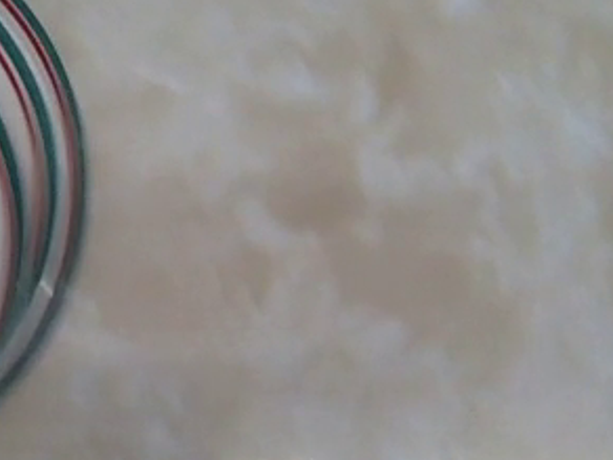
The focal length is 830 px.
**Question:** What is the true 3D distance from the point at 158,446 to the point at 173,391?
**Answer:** 20 millimeters.

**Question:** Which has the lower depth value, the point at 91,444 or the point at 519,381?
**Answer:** The point at 91,444.

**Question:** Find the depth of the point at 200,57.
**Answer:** 315 millimeters.

